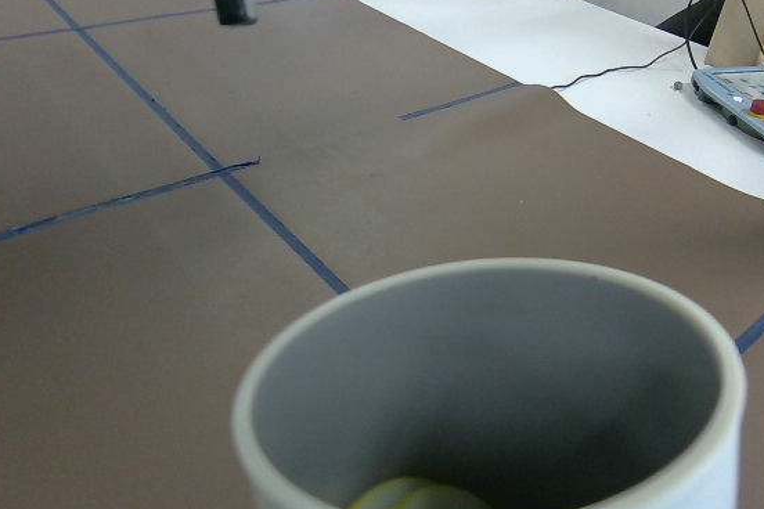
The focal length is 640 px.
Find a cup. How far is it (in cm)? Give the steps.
Position in the image: (570, 392)
Edges: (235, 401), (743, 401)
Apparent span = 743 - 235 = 508 px
Actual span: about 9.9 cm
Depth = focal length * actual span / apparent span = 640 * 9.9 / 508 = 12.5 cm
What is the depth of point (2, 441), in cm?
34.2
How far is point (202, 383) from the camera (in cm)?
38.7
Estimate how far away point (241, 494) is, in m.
0.332
